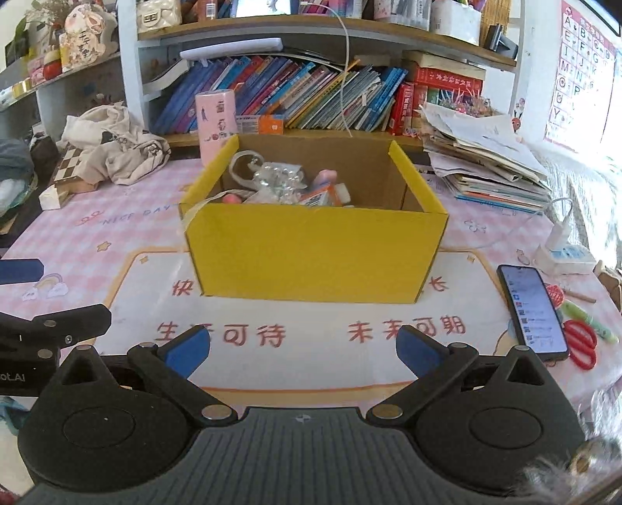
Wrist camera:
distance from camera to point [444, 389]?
Approx. 0.062 meters

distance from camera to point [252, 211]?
Approx. 0.241 meters

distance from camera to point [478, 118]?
Approx. 0.580 meters

